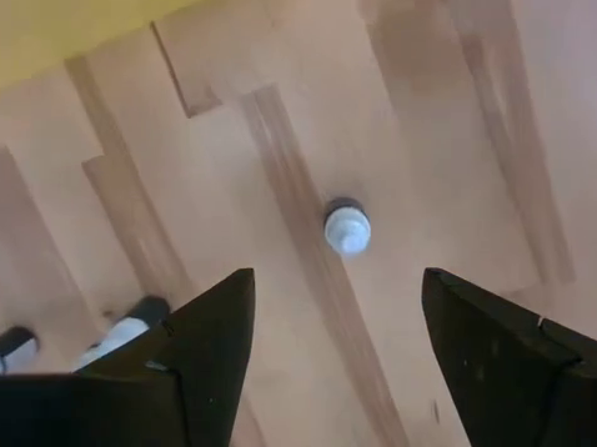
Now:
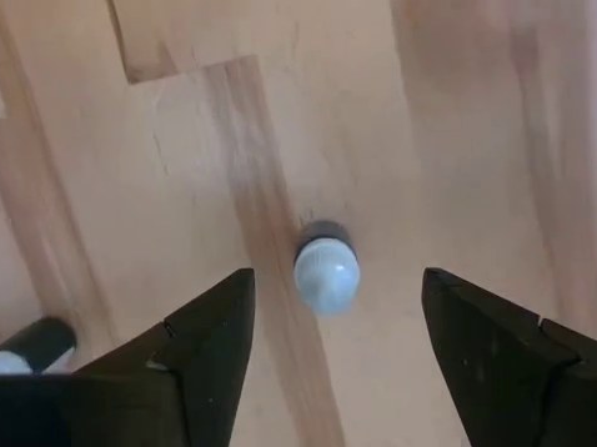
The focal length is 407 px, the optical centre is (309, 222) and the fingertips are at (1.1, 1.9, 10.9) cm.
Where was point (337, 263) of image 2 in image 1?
[354, 223]
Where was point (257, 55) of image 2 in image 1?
[277, 82]
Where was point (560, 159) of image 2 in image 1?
[512, 129]
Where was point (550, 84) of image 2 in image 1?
[496, 75]
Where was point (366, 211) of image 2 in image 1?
[371, 186]
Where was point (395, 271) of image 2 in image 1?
[399, 225]
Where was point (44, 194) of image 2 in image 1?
[136, 205]
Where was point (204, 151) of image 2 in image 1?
[248, 159]
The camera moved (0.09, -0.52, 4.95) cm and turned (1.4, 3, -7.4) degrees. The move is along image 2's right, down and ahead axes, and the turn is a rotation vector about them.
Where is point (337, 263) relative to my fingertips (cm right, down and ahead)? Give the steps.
In image 1: (354, 223)
Lens distortion: small
Without the rotation = (354, 223) rotated by (-1.4, -3, 7.4) degrees = (331, 237)
Parallax in y = 237 − 263 = -26 px
Pixels from centre = 237 − 222 = 15 px
Depth = (focal length × move down − pixels from centre × move ahead) ÷ parallax = (407 × (-0.52) − 15 × 4.95) ÷ (-26) = (-211.64 − 74.25) ÷ (-26) = -285.89 ÷ (-26) = 11.0 cm
Right of the camera = (x − centre x) × depth ÷ focal length = (337 − 309) × 11.0 ÷ 407 = 0.8 cm
Down from the camera = (y − centre y) × depth ÷ focal length = (263 − 222) × 11.0 ÷ 407 = 1.1 cm
Offset = (right, down, depth) − fingertips = (0.8, 1.1, 11.0) − (1.1, 1.9, 10.9) = (-0.3, -0.8, 0.1) cm
Between the fingers? yes
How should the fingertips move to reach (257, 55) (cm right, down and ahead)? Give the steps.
In image 1: (277, 82)
Lens distortion: small
Without the rotation = (277, 82) rotated by (-1.4, -3, 7.4) degrees = (273, 88)
Parallax in y = 88 − 55 = 33 px
Pixels from centre = 88 − 222 = -134 px
Depth = (focal length × move down − pixels from centre × move ahead) ÷ parallax = (407 × (-0.52) − (-134) × 4.95) ÷ 33 = (-211.64 − (-663.3)) ÷ 33 = 451.66 ÷ 33 = 13.7 cm
Right of the camera = (x − centre x) × depth ÷ focal length = (257 − 309) × 13.7 ÷ 407 = -1.8 cm
Down from the camera = (y − centre y) × depth ÷ focal length = (55 − 222) × 13.7 ÷ 407 = -5.6 cm
Offset = (right, down, depth) − fingertips = (-1.8, -5.6, 13.7) − (1.1, 1.9, 10.9) = (-2.9, -7.5, 2.8) cm
Between the fingers? no
